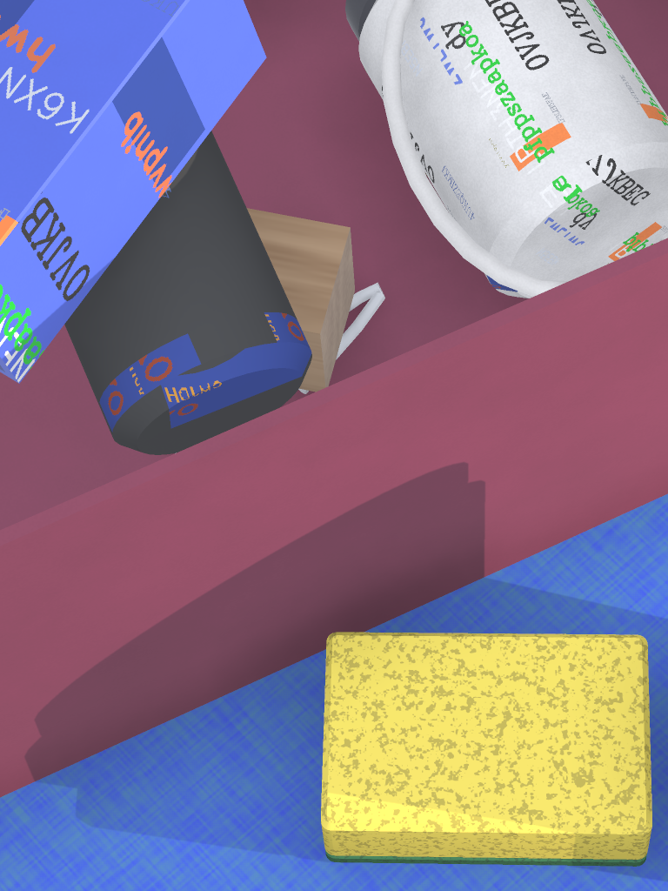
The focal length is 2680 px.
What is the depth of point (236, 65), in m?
0.833
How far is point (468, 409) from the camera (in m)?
0.799
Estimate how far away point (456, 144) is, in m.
0.910
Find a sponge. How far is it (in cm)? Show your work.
Location: (486, 749)
Edge pixels: (322, 747), (649, 750)
Size in pixels = √((649 - 322)² + (750 - 747)²) = 327 px
Real size ≈ 10.3 cm
Depth = focal length · real size / size in pixels = 2680 · 10.3 / 327 = 84.4 cm
